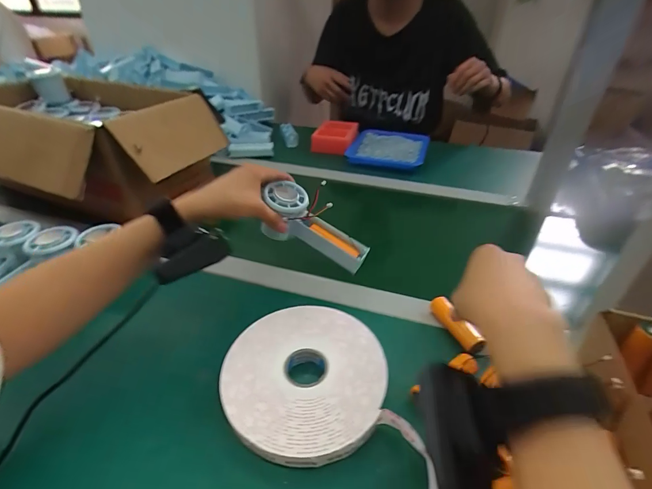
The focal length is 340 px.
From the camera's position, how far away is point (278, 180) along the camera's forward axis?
430 millimetres

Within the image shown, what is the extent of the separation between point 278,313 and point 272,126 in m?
0.678

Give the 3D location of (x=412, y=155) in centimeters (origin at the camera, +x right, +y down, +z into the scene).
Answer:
(20.0, -20.7, 79.5)

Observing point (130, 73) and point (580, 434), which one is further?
point (130, 73)

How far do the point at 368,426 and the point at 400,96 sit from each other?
0.993m

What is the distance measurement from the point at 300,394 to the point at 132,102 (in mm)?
666

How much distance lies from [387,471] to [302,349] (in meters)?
0.129

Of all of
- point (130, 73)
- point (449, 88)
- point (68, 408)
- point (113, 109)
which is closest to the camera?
point (68, 408)

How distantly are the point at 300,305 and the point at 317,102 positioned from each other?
95.8cm

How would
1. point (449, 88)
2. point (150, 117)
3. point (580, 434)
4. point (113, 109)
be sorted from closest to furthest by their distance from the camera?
1. point (580, 434)
2. point (150, 117)
3. point (113, 109)
4. point (449, 88)

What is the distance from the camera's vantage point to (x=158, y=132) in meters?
0.599

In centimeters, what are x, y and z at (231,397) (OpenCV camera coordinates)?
(-8.4, 13.7, 30.7)

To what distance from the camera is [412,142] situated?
877mm

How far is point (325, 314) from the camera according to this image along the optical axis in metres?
0.386

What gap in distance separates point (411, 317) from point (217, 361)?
0.744 ft

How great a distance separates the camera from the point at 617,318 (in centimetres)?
32.1

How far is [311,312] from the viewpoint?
38.9cm

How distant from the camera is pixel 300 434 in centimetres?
28.3

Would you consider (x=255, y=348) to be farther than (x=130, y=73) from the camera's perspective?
No

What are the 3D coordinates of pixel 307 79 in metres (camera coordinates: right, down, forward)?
(-0.059, -0.515, 1.071)

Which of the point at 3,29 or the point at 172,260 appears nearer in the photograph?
the point at 172,260

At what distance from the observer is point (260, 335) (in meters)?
0.365

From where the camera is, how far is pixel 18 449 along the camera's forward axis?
279 mm
